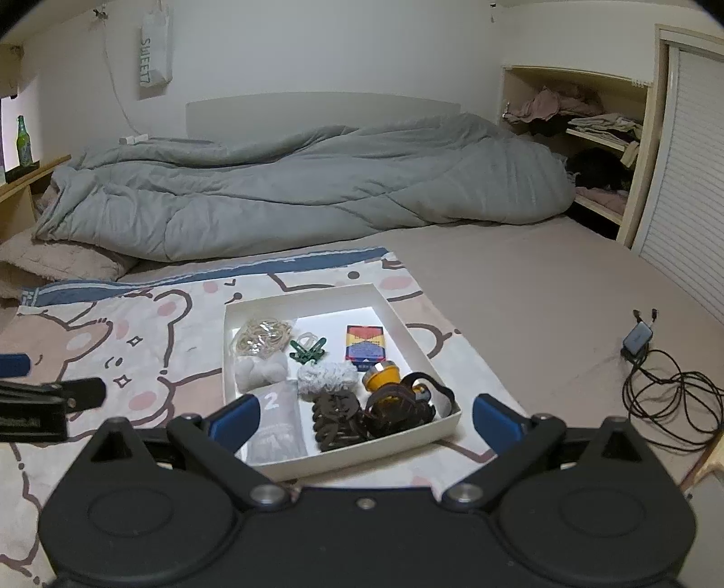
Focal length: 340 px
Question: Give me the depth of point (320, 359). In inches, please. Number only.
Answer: 20.5

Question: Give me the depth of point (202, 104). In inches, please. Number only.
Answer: 39.5

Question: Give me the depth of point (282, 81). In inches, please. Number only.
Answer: 41.9

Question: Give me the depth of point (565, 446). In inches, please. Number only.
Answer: 3.0

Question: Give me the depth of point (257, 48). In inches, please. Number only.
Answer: 37.3

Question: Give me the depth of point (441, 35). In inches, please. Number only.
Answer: 43.0

